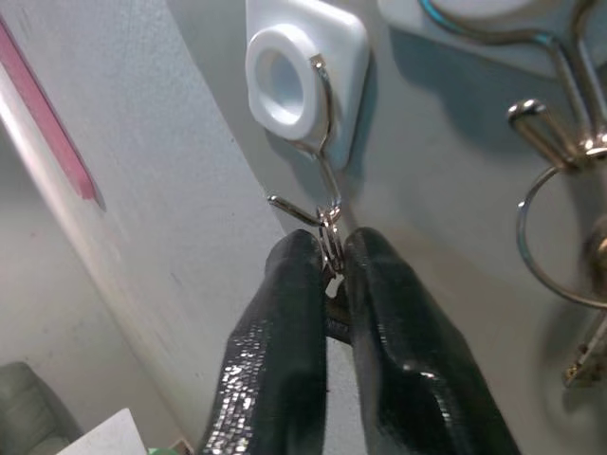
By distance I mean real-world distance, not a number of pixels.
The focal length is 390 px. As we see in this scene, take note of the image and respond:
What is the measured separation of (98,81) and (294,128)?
0.248m

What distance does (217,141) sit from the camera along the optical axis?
7.07 inches

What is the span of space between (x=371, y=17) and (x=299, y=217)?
0.204ft

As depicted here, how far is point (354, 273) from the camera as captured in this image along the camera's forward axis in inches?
3.34

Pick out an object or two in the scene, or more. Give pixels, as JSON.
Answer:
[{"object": "key ring", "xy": [329, 230]}]

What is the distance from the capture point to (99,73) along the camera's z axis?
0.914 ft

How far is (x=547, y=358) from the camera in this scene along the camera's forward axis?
0.087 m

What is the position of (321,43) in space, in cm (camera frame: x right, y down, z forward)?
(0.5, -4.4, 9.4)

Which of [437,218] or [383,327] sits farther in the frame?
[437,218]

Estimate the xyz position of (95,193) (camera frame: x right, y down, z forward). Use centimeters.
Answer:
(-28.3, -4.2, 52.9)

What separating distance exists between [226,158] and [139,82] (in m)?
0.090

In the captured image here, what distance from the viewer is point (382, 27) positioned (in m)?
0.084

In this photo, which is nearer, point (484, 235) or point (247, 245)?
point (484, 235)

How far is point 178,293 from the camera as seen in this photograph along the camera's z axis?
1.343 feet

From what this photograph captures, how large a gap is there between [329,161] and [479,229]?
0.147 feet

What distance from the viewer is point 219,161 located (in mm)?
187

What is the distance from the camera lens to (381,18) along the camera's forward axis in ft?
0.270
